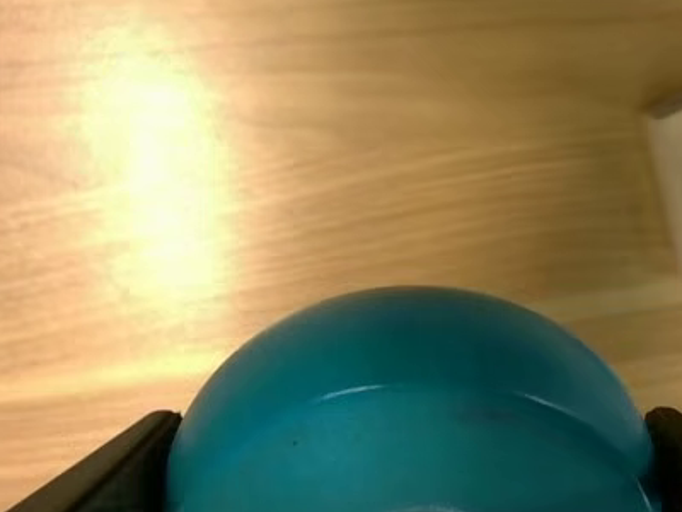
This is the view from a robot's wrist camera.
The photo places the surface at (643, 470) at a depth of 0.08 meters.
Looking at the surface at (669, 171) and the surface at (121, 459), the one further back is the surface at (669, 171).
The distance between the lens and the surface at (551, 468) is 0.07 meters.
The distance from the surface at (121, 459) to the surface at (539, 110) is 0.20 meters.
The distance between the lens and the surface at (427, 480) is 0.07 meters.
